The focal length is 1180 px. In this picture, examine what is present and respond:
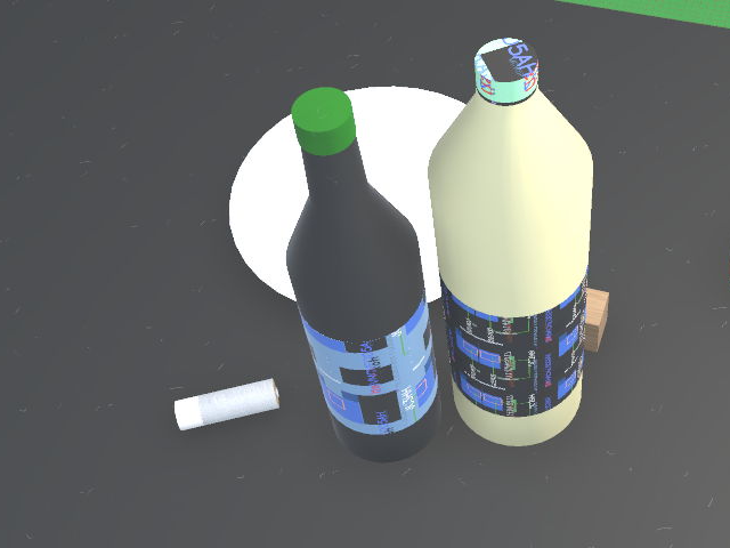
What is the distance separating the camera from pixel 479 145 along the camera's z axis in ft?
1.922

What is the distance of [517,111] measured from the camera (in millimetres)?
570

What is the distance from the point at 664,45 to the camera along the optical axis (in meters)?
0.989

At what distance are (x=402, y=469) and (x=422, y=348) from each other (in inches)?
4.49

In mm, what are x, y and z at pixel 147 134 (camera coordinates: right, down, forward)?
(-185, -119, 1001)

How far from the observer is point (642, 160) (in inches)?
36.16

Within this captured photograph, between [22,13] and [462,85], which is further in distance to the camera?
[22,13]

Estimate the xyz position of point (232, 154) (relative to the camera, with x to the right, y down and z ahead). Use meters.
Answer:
(-0.110, -0.099, 0.975)

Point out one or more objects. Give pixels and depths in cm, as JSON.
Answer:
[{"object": "bottle", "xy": [361, 292], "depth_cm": 63.8}, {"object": "battery", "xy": [226, 404], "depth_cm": 81.1}]

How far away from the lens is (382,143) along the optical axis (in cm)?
95.6

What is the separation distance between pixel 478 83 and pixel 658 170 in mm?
384

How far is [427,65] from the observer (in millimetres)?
1009

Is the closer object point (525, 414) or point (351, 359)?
point (351, 359)

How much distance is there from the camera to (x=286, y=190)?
3.067 ft

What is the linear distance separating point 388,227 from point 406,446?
0.202 metres

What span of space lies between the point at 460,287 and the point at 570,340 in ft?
0.295

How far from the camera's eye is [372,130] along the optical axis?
0.960 m
